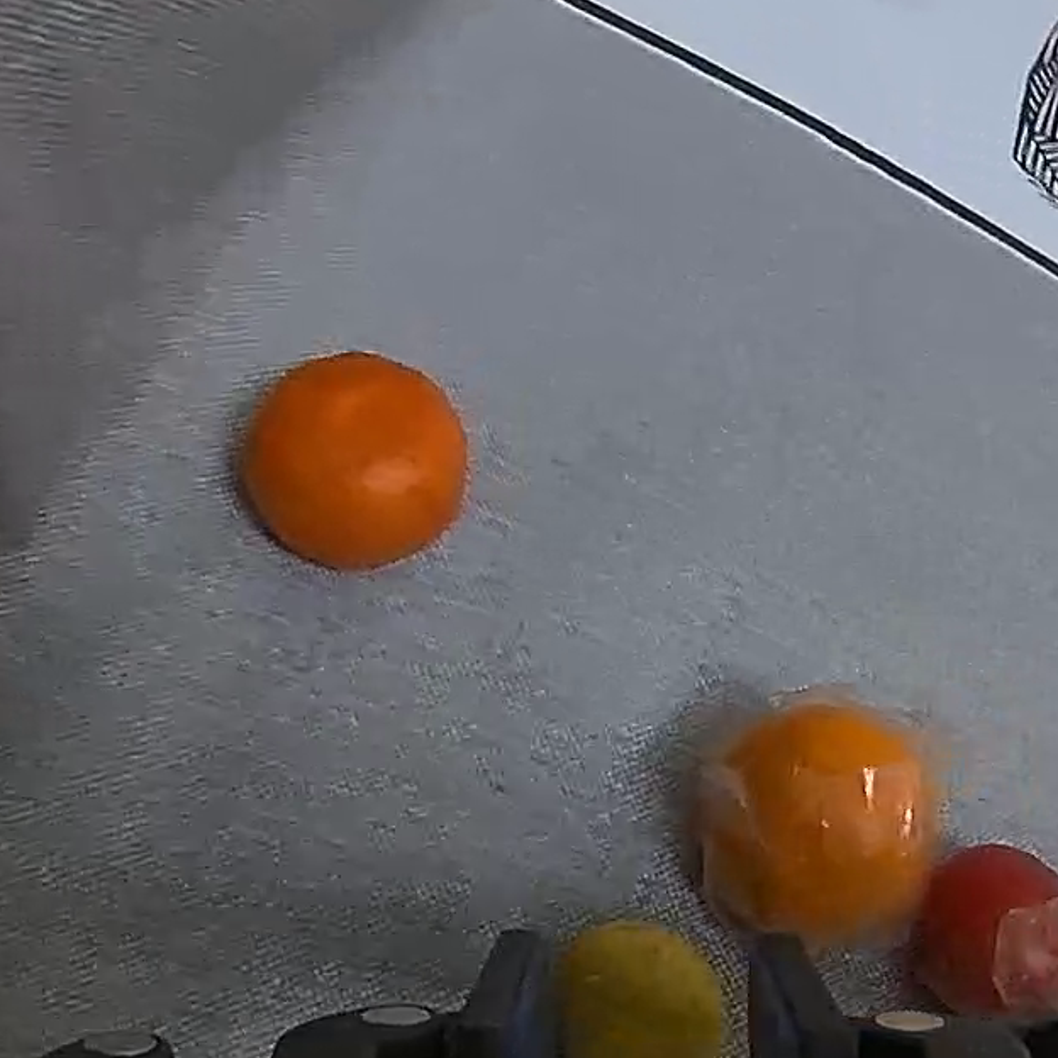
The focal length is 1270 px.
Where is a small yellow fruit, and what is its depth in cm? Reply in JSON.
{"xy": [640, 1013], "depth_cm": 18.2}
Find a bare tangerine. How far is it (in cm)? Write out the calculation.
Position in the image: (356, 456)
Edges: (246, 422), (465, 504)
Size in pixels = sqrt((465 - 246)^2 + (504 - 422)^2) = 234 px
Real size ≈ 4.0 cm
Depth = focal length * real size / size in pixels = 1270 * 4.0 / 234 = 21.7 cm
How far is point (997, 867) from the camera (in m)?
0.216
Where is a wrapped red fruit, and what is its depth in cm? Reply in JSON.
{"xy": [1001, 928], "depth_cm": 21.0}
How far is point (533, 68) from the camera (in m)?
0.277
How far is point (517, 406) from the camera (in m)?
0.242
